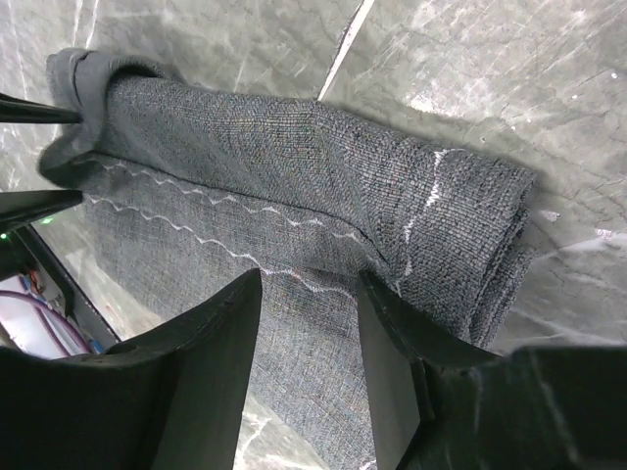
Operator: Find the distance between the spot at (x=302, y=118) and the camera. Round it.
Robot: ~13 cm.
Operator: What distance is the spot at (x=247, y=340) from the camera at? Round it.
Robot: ~12 cm.
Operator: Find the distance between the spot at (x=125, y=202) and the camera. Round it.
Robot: ~22 cm.
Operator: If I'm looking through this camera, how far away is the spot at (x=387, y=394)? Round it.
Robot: ~8 cm.
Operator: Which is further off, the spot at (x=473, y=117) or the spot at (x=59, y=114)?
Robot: The spot at (x=59, y=114).
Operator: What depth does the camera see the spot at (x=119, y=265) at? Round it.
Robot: ~26 cm.
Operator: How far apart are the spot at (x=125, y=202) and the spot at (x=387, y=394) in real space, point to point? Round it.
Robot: ~20 cm.
